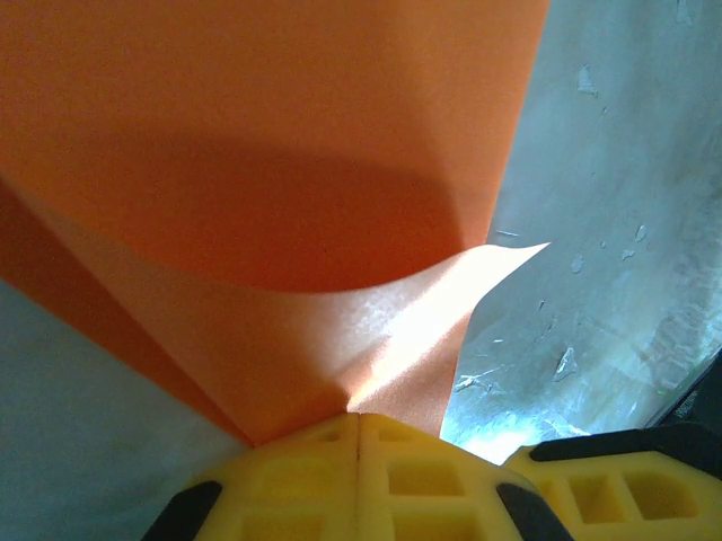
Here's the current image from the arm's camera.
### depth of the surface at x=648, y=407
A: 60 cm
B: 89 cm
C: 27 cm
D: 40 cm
C

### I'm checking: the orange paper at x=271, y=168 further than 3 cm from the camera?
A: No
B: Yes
B

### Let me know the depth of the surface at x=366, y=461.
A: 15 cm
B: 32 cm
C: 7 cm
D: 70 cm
C

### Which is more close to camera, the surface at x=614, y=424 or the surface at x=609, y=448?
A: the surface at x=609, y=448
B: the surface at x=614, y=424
A

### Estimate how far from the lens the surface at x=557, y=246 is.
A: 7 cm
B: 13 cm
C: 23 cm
B

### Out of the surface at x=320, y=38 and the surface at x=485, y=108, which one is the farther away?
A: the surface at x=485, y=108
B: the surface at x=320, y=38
A

